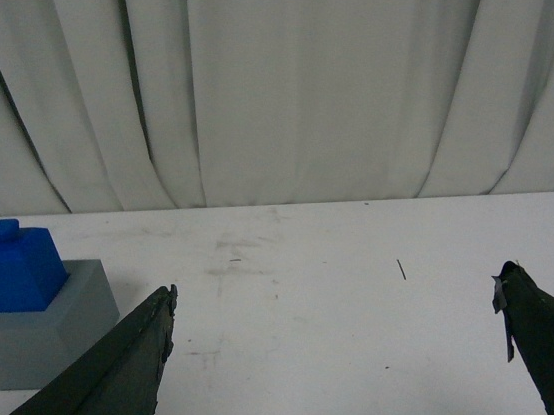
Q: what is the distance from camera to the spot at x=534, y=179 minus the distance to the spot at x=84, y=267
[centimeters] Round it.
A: Approximately 23 centimeters
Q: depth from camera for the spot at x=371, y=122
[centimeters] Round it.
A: Approximately 54 centimeters
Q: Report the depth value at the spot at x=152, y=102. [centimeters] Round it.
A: Approximately 50 centimeters
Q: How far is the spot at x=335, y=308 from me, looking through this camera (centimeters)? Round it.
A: Approximately 44 centimeters
